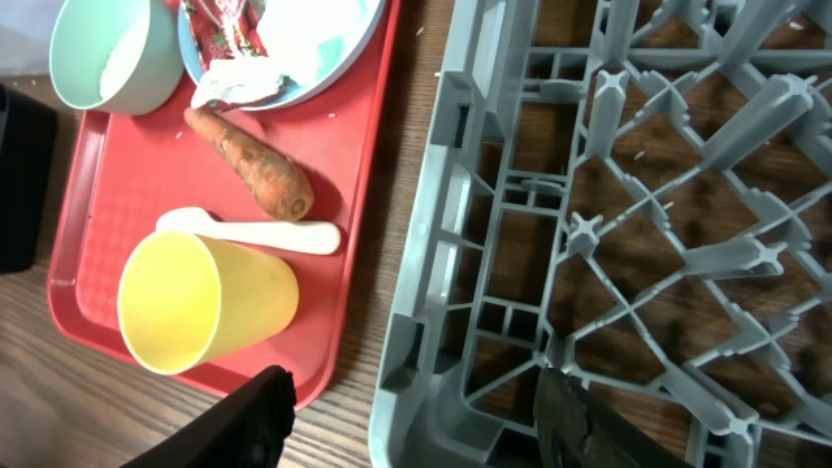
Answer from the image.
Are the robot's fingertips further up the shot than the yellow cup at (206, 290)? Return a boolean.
false
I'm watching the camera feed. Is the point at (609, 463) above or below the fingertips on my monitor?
below
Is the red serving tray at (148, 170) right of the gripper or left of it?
left
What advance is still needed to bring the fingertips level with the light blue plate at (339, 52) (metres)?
0.238
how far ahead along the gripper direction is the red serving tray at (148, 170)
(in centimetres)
27.4
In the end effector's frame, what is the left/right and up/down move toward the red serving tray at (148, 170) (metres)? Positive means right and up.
-0.227, -0.029
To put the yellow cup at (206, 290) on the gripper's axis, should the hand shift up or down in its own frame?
down
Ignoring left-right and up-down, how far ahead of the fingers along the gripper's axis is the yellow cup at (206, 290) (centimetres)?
16.9
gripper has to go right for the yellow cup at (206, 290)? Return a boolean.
false
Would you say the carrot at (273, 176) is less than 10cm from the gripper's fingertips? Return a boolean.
false
